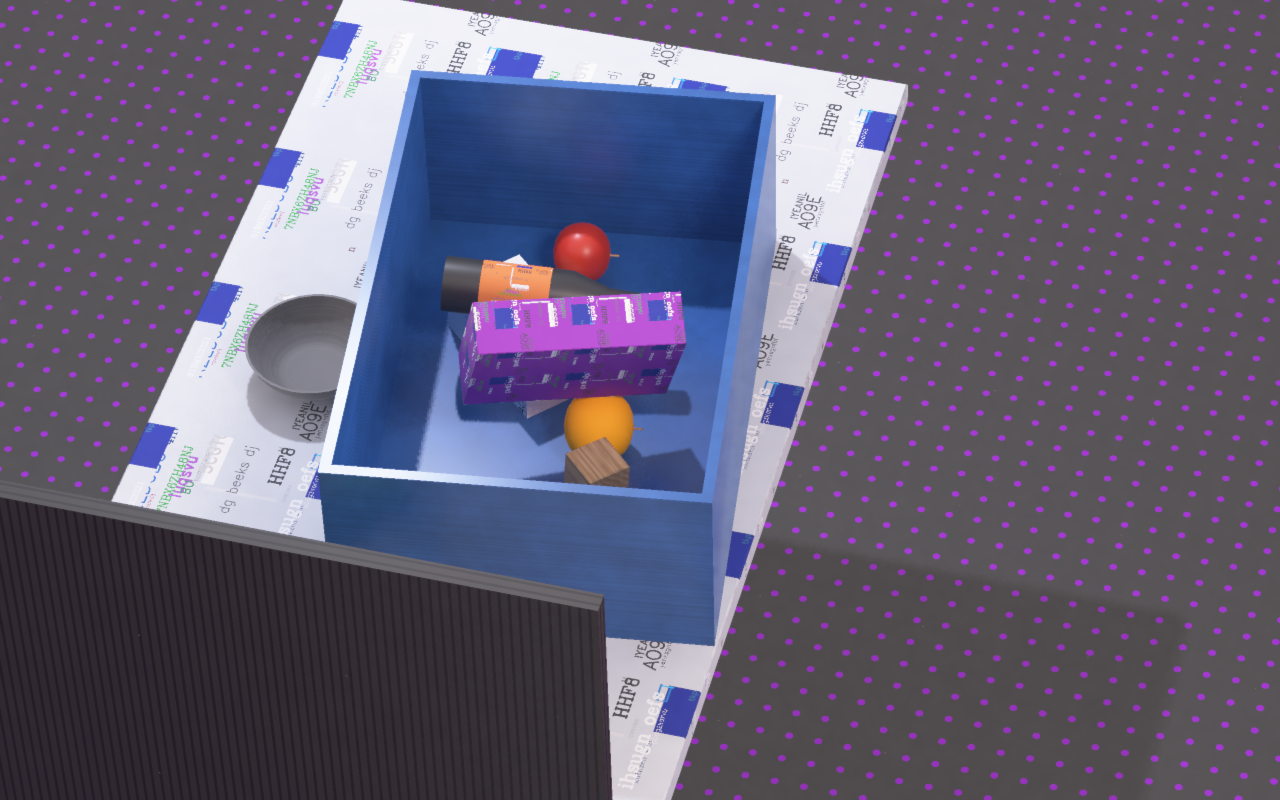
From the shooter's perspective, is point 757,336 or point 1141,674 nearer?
point 757,336

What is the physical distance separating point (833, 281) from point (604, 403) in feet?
1.208

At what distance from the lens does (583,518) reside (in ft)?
16.089

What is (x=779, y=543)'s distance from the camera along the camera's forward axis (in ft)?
19.923

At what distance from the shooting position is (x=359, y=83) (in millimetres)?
5622

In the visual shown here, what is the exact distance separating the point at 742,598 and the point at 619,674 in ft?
3.358

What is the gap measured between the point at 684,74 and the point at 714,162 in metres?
0.305

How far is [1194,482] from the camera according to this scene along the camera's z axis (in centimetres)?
612.8

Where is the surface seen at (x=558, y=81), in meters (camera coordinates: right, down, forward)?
(-0.089, -0.346, 5.293)

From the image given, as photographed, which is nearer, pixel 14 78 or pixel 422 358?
pixel 422 358

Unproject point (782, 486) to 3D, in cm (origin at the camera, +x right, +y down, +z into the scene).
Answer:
(18.0, 10.9, 613.9)

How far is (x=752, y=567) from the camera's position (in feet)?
19.836

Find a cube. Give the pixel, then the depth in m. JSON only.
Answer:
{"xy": [596, 465], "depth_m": 5.045}

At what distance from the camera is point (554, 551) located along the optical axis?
4.946m

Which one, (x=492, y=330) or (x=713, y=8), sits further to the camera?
(x=713, y=8)

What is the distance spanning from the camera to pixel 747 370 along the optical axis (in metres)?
5.173

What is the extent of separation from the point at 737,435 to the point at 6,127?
6.051 ft

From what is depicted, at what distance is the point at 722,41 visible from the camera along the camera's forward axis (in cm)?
671.2
